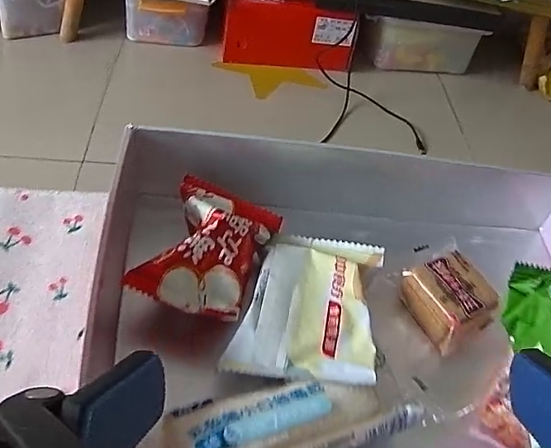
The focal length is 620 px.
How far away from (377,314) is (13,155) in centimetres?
69.8

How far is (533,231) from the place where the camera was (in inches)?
13.94

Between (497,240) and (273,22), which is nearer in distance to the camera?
(497,240)

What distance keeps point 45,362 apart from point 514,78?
3.755ft

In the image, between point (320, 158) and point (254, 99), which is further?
point (254, 99)

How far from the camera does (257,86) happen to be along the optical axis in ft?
3.311

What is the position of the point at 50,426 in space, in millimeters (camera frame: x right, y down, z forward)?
(-35, 31, 86)

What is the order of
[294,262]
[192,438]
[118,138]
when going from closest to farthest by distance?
1. [192,438]
2. [294,262]
3. [118,138]

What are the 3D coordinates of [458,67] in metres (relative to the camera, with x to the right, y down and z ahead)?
(0.348, -0.302, 1.122)

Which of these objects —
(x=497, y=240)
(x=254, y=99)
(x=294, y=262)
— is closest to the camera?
(x=294, y=262)

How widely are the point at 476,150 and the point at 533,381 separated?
916mm

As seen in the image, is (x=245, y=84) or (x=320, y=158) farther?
(x=245, y=84)

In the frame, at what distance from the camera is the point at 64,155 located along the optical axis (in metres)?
0.843

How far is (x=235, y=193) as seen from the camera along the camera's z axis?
321 millimetres

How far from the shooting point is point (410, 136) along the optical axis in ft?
3.192

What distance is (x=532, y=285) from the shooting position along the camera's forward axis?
0.790ft

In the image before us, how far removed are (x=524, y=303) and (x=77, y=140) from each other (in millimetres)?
757

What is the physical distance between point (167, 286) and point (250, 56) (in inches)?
33.16

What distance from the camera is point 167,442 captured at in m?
0.219

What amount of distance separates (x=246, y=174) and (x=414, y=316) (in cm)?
11.0

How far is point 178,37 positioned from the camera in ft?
3.422

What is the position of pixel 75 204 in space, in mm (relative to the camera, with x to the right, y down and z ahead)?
(-106, -10, 314)

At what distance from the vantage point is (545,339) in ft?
0.726
